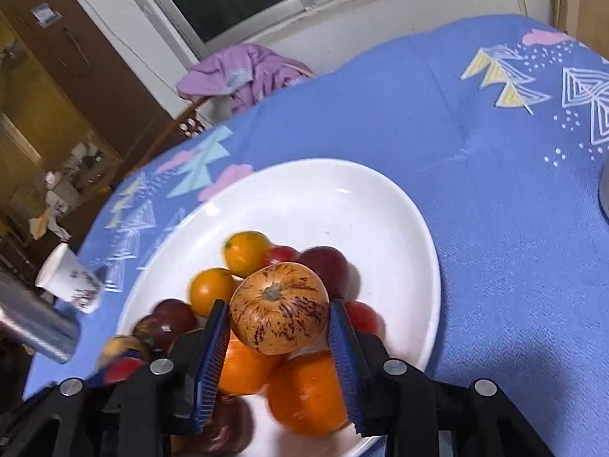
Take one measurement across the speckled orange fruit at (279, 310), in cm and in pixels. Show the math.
Real span: about 3.6 cm
Edges: (274, 264), (284, 354)
Apparent span = sqrt((284 - 274)^2 + (354 - 264)^2) = 91 px
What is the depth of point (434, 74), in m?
0.30
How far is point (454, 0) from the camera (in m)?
0.81
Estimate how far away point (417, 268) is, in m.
0.15
